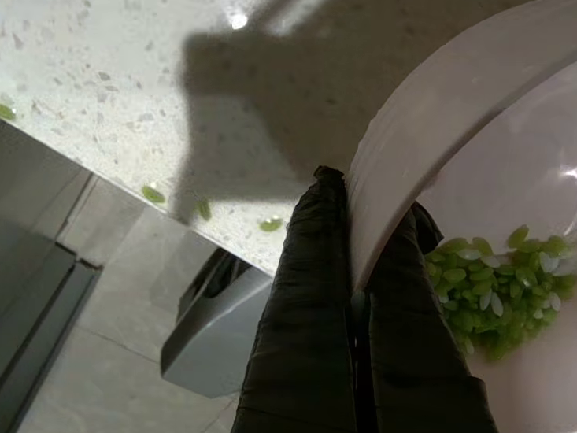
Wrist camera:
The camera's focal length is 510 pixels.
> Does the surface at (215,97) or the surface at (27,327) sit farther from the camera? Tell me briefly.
I think the surface at (27,327).
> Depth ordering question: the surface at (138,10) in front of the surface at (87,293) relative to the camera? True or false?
true
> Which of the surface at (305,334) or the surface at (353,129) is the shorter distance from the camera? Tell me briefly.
Looks like the surface at (305,334).
